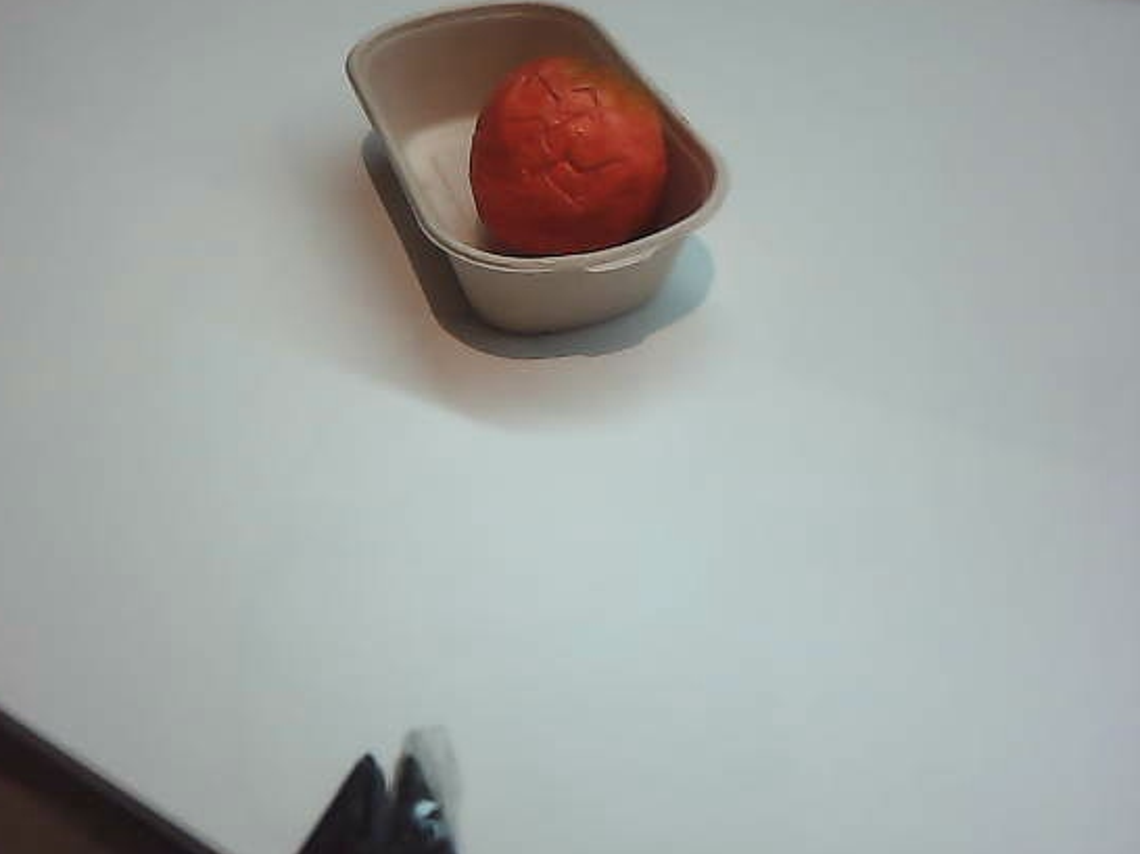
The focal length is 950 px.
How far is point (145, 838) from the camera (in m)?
0.259
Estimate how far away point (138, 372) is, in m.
0.352
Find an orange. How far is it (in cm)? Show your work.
Location: (566, 145)
Edge pixels: (472, 156), (665, 156)
Apparent size = 665 − 472 = 193 px
Physical size ≈ 7.1 cm
Depth = focal length × physical size / apparent size = 950 × 7.1 / 193 = 34.9 cm
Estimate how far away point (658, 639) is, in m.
0.271
